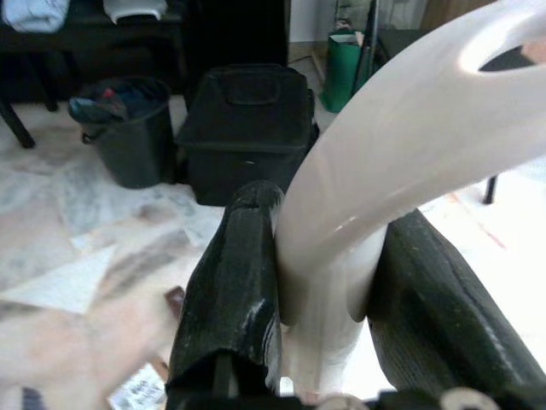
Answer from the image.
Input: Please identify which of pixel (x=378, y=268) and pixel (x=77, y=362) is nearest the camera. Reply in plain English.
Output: Pixel (x=378, y=268).
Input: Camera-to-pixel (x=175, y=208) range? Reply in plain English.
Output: Estimated at 41.1 inches.
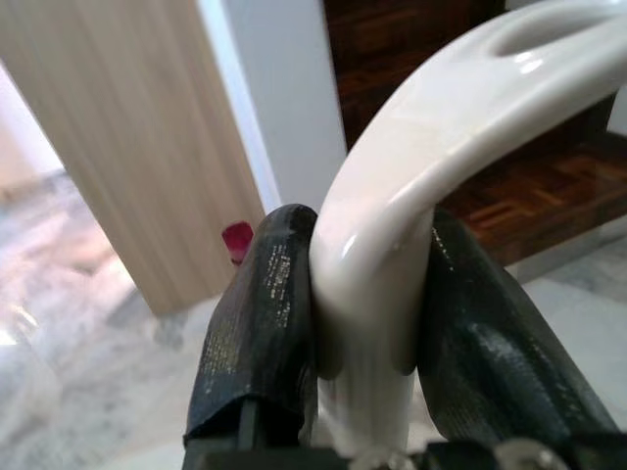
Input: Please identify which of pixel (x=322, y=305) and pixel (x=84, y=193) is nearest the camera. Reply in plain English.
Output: Pixel (x=322, y=305).
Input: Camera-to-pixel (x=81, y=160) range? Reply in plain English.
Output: Estimated at 38.3 inches.
